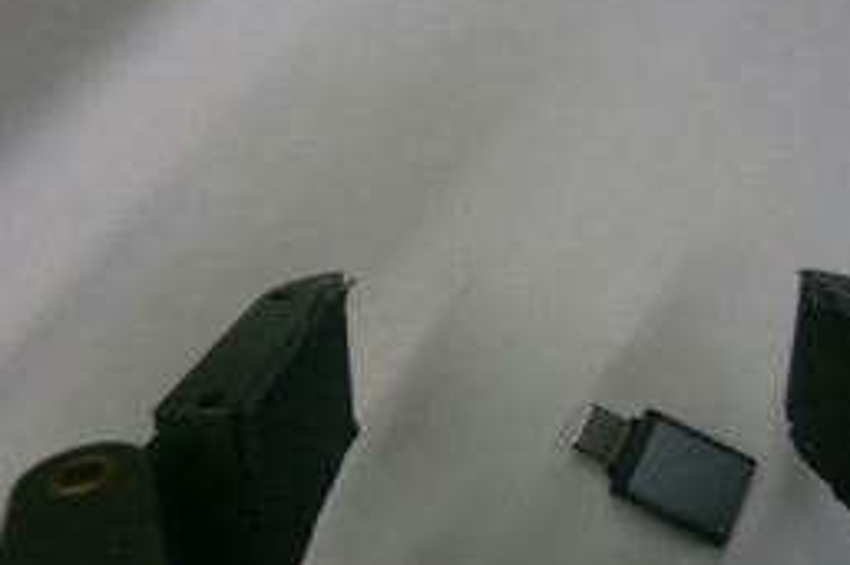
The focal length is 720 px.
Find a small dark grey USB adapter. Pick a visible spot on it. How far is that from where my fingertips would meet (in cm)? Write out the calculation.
Where the fingertips would meet: at (577, 315), depth ≈ 11.4 cm
Small dark grey USB adapter: at (679, 474), depth ≈ 11.1 cm
Ahead = object depth - fingertip depth = 11.1 - 11.4 = -0.3 cm
Right of the fingertips ≈ 1.6 cm
Down from the fingertips ≈ 2.4 cm
Straight-line distance = √(ahead² + right² + down²) = √((-0.3)² + 1.6² + 2.4²) = 2.9 cm
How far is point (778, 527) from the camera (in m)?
0.11
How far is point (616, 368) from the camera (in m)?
0.12
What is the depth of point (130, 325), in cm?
12.5
